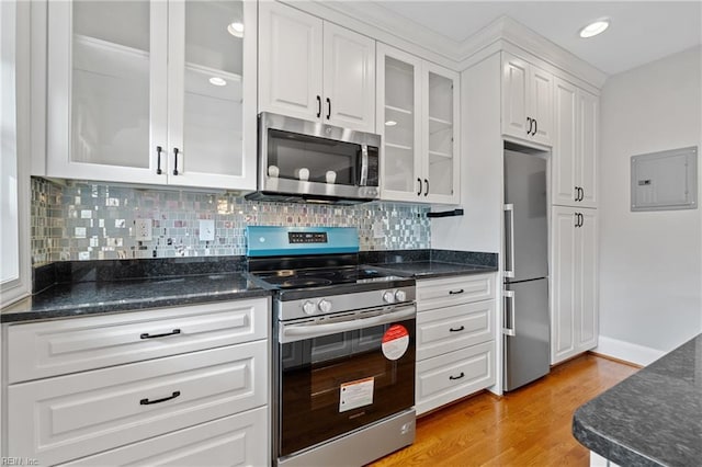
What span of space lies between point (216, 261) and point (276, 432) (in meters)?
0.98

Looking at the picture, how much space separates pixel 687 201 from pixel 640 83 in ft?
3.75

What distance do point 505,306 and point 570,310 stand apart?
929 mm

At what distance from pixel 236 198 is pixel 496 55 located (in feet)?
6.84

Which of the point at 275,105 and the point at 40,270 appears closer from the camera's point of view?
the point at 40,270

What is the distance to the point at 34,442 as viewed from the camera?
3.39 feet

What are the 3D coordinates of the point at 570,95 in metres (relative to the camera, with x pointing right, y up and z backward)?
(1.94, 1.22, -2.76)

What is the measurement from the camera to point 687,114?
256cm

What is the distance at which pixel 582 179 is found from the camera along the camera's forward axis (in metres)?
2.86

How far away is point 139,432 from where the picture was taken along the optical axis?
3.89 feet

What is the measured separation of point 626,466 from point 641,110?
361cm

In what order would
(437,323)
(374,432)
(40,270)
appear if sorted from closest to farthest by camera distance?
1. (40,270)
2. (374,432)
3. (437,323)

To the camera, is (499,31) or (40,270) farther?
(499,31)

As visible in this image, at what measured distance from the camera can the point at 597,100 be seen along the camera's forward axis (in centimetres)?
304

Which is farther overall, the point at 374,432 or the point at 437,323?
the point at 437,323

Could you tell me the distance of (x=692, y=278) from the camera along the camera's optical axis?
2.52 metres

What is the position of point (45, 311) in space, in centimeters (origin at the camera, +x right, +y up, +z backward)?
(-101, -26, -104)

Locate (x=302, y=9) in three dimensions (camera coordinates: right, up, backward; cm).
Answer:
(-28, 130, -181)

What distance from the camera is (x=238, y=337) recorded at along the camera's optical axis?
1.37m

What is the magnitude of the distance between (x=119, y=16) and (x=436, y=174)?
2.08 meters

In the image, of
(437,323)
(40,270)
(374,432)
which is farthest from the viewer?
(437,323)

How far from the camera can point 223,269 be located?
1893 mm

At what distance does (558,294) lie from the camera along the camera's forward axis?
2.63 m
